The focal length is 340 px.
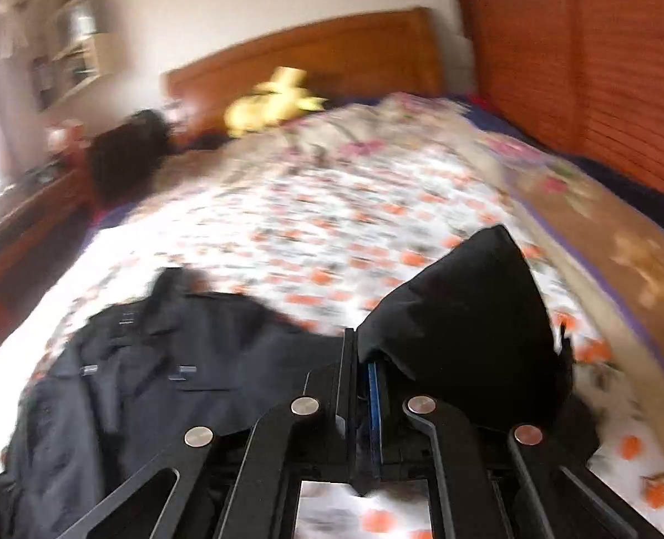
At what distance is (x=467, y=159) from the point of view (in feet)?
2.097

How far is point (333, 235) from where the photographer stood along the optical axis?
619 mm

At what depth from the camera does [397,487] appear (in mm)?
235

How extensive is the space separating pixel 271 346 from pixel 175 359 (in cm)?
16.7

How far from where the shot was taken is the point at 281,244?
0.645 meters

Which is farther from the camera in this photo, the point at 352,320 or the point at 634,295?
the point at 352,320

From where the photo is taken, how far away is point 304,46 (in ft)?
4.892

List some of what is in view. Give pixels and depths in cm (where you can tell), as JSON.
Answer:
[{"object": "black sleeve", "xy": [462, 319]}, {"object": "coat", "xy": [151, 375], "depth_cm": 40.7}]

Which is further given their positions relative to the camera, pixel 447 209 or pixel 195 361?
pixel 447 209

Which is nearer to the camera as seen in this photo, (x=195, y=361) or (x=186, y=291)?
(x=195, y=361)

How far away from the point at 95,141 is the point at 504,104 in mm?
1631

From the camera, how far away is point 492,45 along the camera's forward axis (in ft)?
3.234

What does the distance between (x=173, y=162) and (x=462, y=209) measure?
1.464m

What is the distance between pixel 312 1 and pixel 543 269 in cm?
182.5

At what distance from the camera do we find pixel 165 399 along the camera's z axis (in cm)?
36.7

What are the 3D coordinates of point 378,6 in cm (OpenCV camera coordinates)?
(21.6, -139.9, 141.2)

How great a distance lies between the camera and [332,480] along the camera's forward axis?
0.068 metres

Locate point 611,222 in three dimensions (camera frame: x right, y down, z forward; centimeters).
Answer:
(38.4, -6.1, 35.0)
